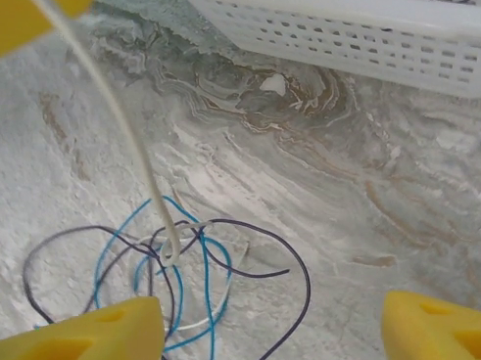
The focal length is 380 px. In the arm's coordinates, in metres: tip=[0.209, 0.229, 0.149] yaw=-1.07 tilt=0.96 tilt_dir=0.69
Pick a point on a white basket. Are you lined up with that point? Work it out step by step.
White basket: pixel (385, 39)
Where the gripper would land if it went straight down: (336, 343)
Error right in the picture ≈ 0.049 m
Error up in the picture ≈ 0.142 m
Picture right, in the arm's axes = (cos(yaw), sin(yaw)) = (cos(-1.07), sin(-1.07)) = (0.480, -0.877)
Picture up, in the arm's axes = (-sin(yaw), cos(yaw)) = (0.877, 0.480)
Move = error right × picture right + error up × picture up = 0.049 × (0.480, -0.877) + 0.142 × (0.877, 0.480) = (0.148, 0.025) m
Target = tip + move = (0.209, 0.229) + (0.148, 0.025) = (0.357, 0.254) m
Length of the move = √(0.148² + 0.025²) = 0.150 m
Lined up (within 0.02 m)? 0.150 ≥ 0.02, so no
